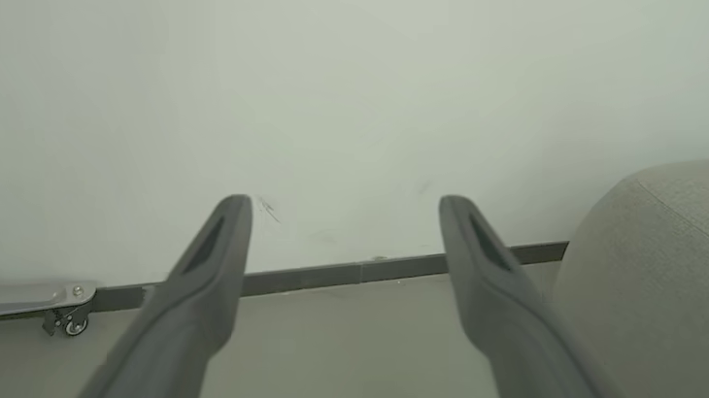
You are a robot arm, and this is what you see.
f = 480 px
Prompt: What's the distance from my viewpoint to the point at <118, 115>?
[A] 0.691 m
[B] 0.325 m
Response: A

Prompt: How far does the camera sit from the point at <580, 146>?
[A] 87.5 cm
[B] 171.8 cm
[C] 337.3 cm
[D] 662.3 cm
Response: A

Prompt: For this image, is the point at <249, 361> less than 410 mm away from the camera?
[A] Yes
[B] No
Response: B

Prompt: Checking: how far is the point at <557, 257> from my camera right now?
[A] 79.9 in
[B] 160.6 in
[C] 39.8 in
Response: C

